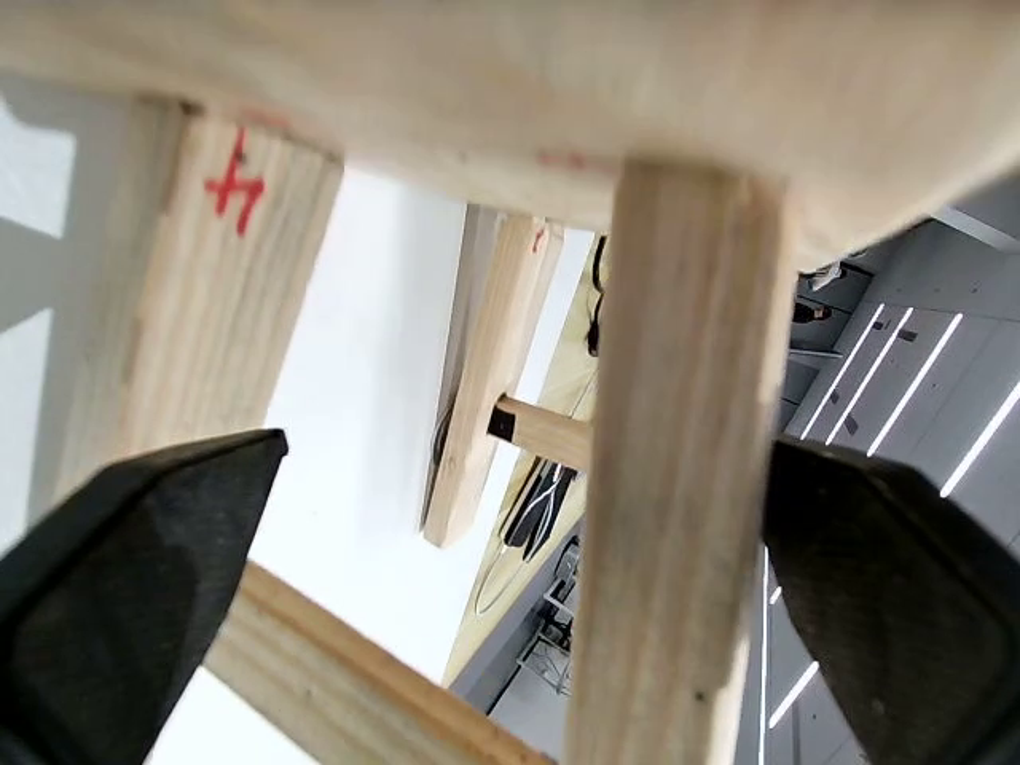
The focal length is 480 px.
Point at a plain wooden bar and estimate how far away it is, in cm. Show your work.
Location: (676, 480)
Edge pixels: (591, 458), (765, 474)
Apparent size = √((765 - 591)² + (474 - 458)²) = 175 px
True size ≈ 2.4 cm
Distance = focal length × true size / apparent size = 480 × 2.4 / 175 = 6.6 cm
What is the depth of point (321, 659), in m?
0.100
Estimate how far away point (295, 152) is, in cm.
10.7
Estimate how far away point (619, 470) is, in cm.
6.9
